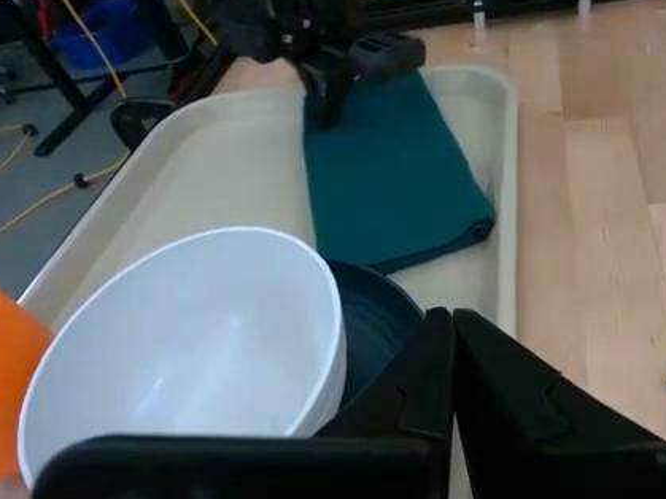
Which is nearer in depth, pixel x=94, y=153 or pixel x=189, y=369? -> pixel x=189, y=369
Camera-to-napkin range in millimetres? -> 391
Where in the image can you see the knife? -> not visible
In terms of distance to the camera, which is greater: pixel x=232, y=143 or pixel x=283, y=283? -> pixel x=232, y=143
